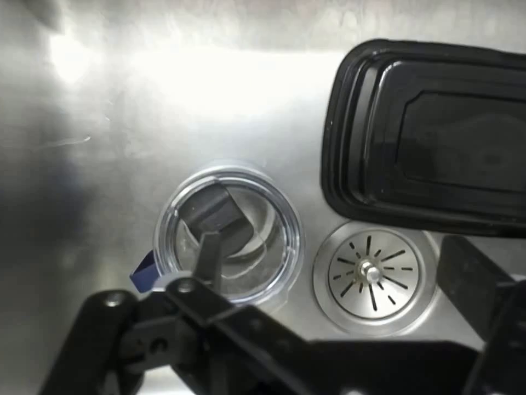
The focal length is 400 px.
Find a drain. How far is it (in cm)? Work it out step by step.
Location: (376, 261)
Opposite edges: (314, 272), (434, 288)
Apparent span = sqrt((434 - 314)**2 + (288 - 272)**2) = 121 px
Real span ~ 11.4 cm
Depth = focal length * real span / apparent span = 400 * 11.4 / 121 = 37.7 cm
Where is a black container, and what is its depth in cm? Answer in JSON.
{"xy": [466, 141], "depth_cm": 29.8}
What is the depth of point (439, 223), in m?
0.350
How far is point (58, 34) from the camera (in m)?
0.320
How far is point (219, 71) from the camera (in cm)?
33.4
